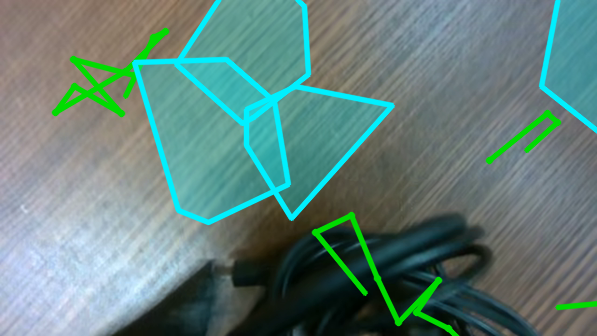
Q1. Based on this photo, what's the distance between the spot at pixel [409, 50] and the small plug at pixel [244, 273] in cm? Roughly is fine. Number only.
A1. 11

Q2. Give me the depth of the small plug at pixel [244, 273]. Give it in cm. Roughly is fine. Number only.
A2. 11

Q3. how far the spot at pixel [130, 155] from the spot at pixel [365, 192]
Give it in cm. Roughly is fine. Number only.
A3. 9

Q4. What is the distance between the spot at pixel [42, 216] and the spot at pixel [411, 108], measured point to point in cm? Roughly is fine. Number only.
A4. 15

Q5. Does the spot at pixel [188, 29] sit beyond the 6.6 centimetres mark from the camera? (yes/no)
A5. Yes.

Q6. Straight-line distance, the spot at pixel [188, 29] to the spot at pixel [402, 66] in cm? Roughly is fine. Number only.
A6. 8

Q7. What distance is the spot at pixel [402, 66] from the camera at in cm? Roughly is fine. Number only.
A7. 12

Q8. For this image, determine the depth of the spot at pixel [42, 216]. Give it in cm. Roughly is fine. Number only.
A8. 11

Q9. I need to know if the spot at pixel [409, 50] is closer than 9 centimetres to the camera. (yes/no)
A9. No.

